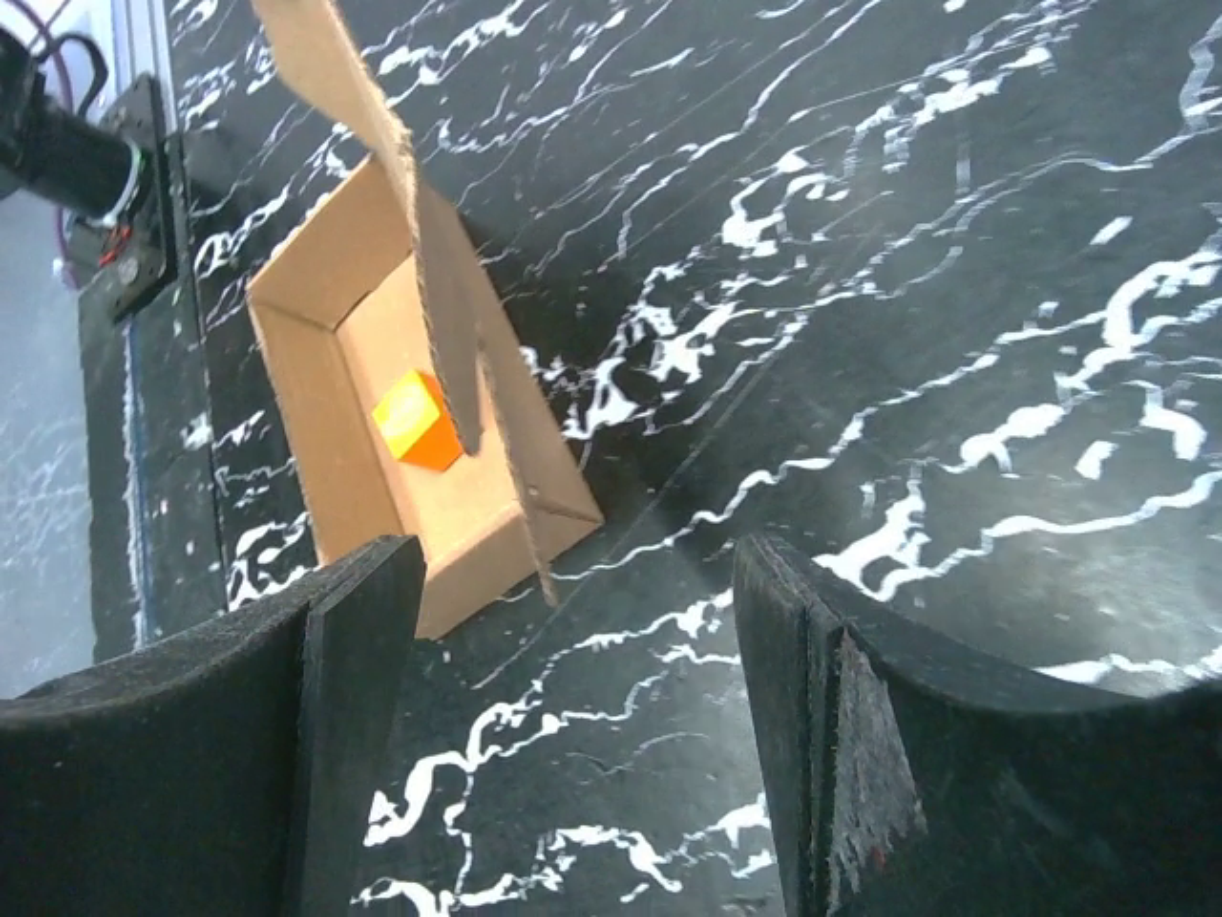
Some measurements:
Ignore everything else; how wide is the box at (337,314)? I need it in mm. No need to be exact. -> About 104 millimeters
Depth estimate for the orange block, please. I need it in mm. No need to be exact. -> About 305 millimeters
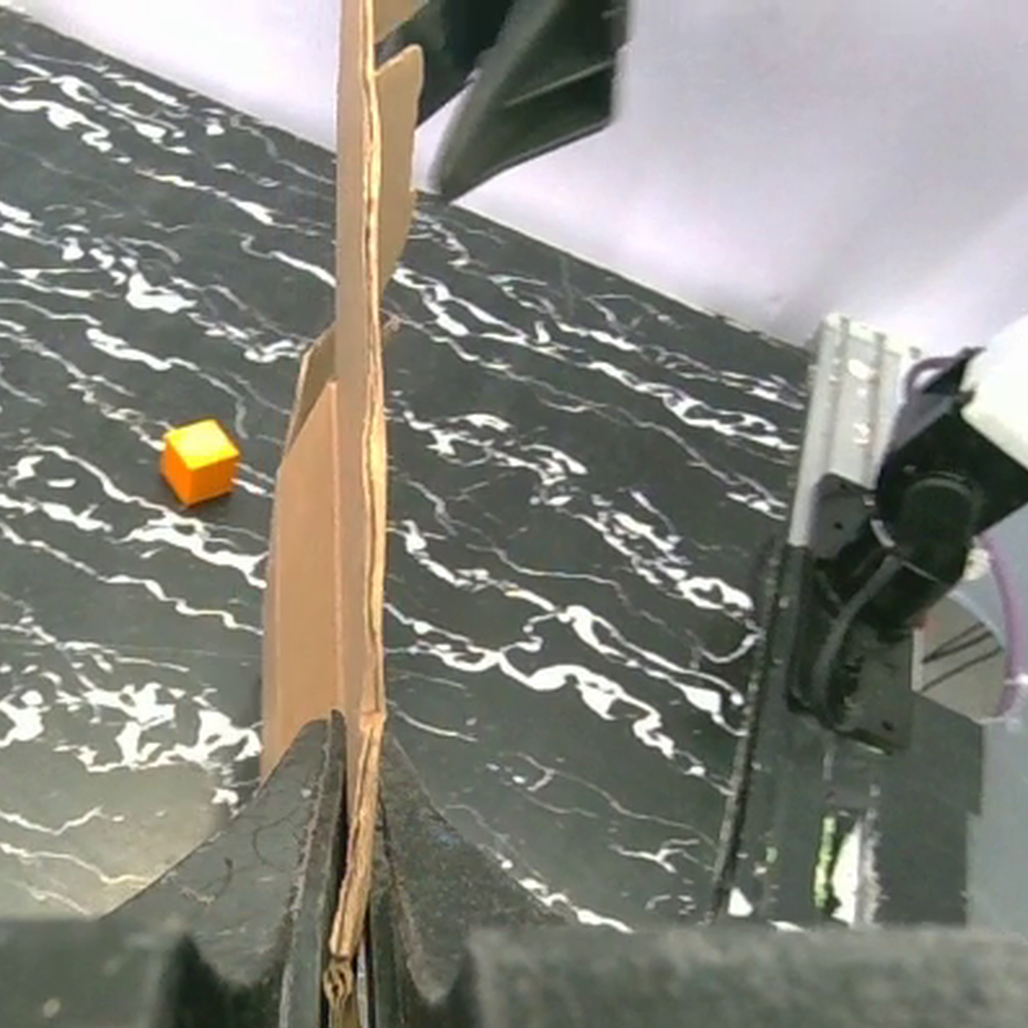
Ignore everything else; how wide is the orange cube? I need it in mm. No need to be exact. -> About 39 millimeters
Depth estimate for the orange cube, please. I need it in mm. No need to be exact. -> About 516 millimeters
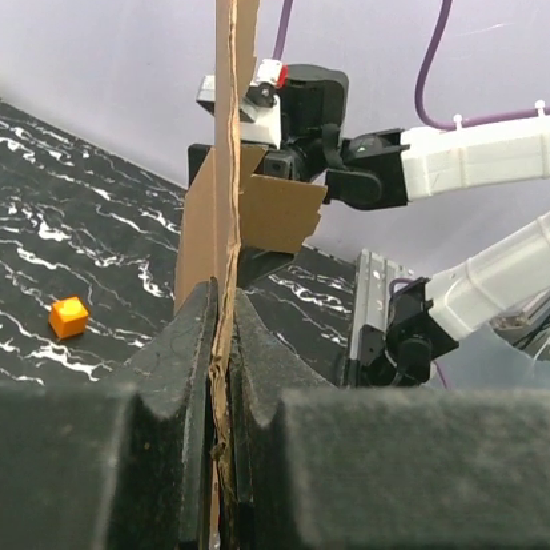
Ignore everything else; how wide is the orange block? I need it in mm. No need to be exact. -> About 42 millimeters
Depth estimate for the orange block, please. I need it in mm. No need to be exact. -> About 541 millimeters
